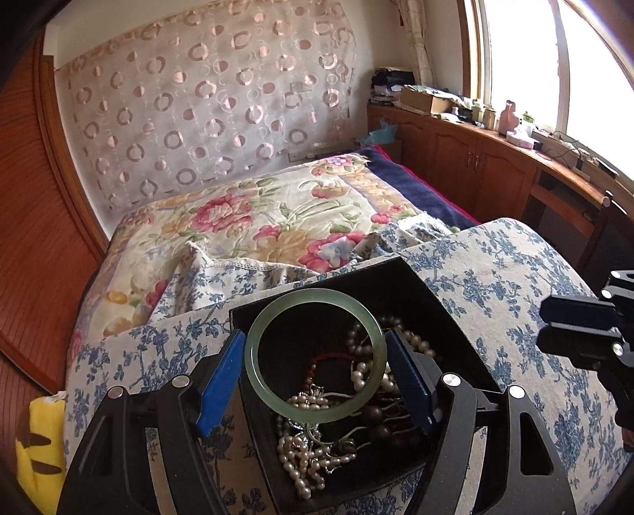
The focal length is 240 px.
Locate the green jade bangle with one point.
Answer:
(315, 355)

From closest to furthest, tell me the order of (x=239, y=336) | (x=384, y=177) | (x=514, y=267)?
(x=239, y=336) < (x=514, y=267) < (x=384, y=177)

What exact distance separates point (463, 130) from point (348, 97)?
104.1 cm

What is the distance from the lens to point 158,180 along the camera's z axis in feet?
5.019

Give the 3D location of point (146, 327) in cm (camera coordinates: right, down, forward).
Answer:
(-18.2, 6.2, 21.0)

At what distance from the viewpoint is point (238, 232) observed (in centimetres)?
82.5

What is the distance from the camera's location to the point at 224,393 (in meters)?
0.082

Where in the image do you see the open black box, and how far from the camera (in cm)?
(447, 317), 13.3 cm

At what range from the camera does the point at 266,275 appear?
635 mm

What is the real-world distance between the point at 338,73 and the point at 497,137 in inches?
51.02

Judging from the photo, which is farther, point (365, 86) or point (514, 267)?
point (365, 86)

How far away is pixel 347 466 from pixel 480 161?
1484mm

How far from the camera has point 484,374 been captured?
0.339 ft

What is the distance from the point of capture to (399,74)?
55.71 inches

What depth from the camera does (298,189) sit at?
1028 mm

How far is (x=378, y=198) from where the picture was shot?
918 mm

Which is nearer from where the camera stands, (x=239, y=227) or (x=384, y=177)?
(x=239, y=227)

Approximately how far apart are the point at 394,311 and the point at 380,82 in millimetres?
2137

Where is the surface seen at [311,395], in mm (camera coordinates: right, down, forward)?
(-4, 83, 145)
